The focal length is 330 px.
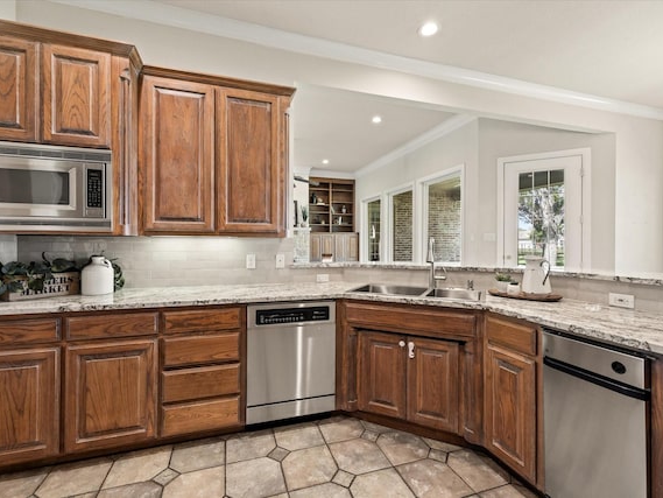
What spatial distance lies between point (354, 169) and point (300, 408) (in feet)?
19.5

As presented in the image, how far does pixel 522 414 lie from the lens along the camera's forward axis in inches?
65.0

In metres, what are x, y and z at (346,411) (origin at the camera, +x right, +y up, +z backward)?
(0.11, -1.13, -2.33)

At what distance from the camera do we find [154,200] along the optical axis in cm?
219

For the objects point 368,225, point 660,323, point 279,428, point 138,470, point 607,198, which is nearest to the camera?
point 660,323

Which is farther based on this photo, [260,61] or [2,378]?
[260,61]

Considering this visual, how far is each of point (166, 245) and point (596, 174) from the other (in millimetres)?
4635

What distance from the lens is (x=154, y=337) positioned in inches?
75.8

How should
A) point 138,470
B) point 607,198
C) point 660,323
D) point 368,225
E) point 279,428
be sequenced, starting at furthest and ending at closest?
point 368,225 → point 607,198 → point 279,428 → point 138,470 → point 660,323

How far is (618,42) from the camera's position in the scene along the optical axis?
8.92 ft

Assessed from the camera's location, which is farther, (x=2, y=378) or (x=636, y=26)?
(x=636, y=26)

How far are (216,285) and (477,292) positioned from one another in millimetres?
1987

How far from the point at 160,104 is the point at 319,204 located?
5.58 meters

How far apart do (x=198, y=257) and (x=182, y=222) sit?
1.47ft

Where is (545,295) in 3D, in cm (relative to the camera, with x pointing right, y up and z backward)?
(130, -28, -202)

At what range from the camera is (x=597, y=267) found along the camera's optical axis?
3.88 m

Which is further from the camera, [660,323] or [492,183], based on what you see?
[492,183]

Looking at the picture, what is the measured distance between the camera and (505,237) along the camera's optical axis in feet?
13.5

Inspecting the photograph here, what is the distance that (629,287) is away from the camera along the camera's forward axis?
1.79 metres

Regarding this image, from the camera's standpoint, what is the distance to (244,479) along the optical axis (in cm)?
172

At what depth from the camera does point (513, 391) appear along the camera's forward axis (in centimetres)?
171

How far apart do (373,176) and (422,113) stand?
2.83m

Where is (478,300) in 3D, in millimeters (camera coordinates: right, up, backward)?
(980, -343, -2223)
